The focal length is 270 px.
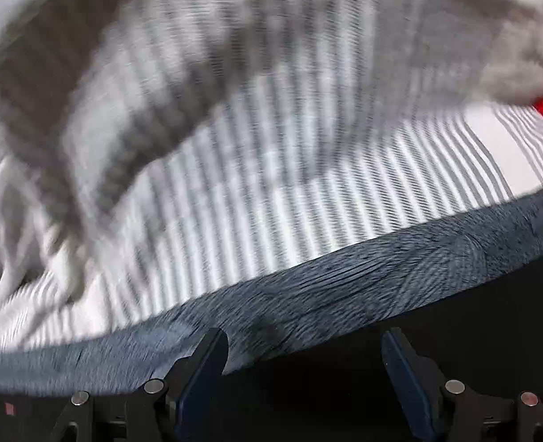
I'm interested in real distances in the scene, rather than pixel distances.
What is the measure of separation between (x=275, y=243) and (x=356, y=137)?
10.0 cm

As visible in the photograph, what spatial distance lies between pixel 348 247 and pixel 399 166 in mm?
90

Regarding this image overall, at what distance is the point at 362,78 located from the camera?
0.531ft

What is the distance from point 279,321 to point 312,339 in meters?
0.024

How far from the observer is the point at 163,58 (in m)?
0.125

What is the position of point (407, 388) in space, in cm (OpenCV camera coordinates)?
(4.5, 5.5, 7.1)

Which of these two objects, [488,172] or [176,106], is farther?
[488,172]

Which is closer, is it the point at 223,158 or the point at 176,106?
the point at 176,106

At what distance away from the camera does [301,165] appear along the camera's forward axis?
0.197 meters

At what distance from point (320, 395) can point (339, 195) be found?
145mm

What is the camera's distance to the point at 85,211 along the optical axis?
0.185m

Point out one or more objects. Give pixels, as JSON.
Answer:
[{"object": "pants", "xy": [346, 423]}]

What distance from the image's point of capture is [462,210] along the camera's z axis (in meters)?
0.185

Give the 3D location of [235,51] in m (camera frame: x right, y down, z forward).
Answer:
(-0.023, -0.097, 0.134)

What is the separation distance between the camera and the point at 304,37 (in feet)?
0.442

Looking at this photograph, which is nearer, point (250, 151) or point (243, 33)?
point (243, 33)

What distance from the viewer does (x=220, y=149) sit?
7.38 inches

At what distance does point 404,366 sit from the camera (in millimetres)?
77
